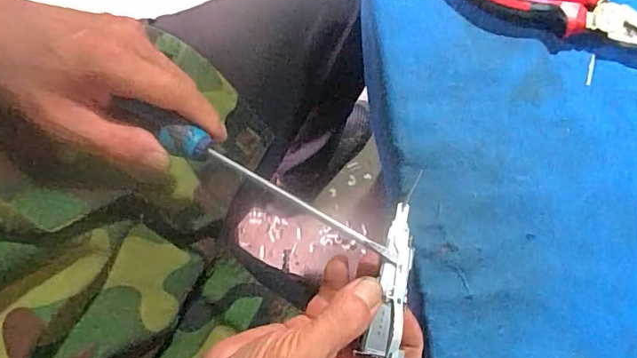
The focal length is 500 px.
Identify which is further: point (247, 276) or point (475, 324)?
point (247, 276)

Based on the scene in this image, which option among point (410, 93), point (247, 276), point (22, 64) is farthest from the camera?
point (247, 276)

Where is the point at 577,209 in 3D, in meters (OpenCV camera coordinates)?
(0.174, 0.020, 0.318)

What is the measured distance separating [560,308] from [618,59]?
179 mm

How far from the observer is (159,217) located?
16.03 inches

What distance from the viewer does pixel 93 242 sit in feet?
1.08

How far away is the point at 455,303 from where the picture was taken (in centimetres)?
31.7

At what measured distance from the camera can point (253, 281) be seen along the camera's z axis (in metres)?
0.49

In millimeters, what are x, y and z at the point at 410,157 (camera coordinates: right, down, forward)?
(64, -14, 336)

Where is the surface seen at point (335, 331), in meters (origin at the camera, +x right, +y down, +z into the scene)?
(0.011, 0.086, 0.284)

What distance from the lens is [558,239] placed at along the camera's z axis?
12.43 inches

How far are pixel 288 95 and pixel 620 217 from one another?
13.87 inches

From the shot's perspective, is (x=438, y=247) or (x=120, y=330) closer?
(x=438, y=247)

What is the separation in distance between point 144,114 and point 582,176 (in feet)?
0.96

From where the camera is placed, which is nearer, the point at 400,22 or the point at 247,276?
the point at 400,22

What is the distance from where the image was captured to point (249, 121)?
0.53 meters

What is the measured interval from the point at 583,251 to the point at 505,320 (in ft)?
0.23

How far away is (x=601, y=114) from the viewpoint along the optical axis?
32.7 centimetres

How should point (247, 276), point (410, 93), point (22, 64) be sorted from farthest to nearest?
1. point (247, 276)
2. point (410, 93)
3. point (22, 64)

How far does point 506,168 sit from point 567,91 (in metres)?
0.07

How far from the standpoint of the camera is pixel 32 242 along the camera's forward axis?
28.5cm

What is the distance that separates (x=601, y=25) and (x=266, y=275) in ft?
1.18

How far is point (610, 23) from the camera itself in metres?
0.32
